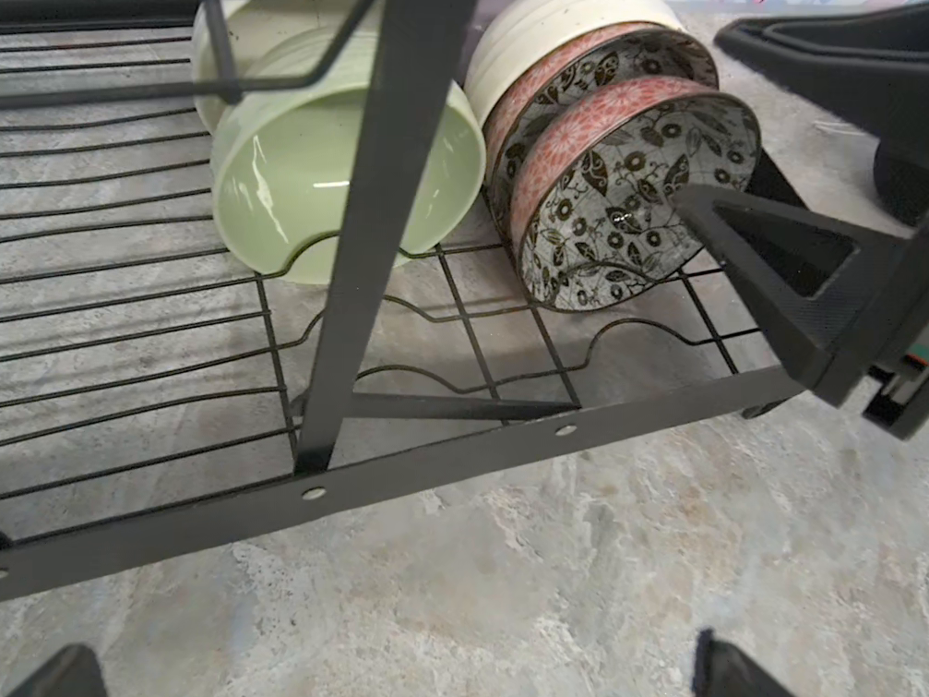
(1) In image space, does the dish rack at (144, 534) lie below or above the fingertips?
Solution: Above.
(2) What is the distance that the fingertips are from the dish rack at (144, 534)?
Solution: 12.8 centimetres.
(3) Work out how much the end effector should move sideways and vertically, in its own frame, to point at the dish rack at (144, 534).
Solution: 8.1 centimetres to the left; 5.6 centimetres down.
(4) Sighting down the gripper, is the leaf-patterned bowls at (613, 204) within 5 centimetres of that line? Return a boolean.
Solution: False
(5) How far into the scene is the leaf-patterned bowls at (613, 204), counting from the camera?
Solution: 30.6 centimetres.
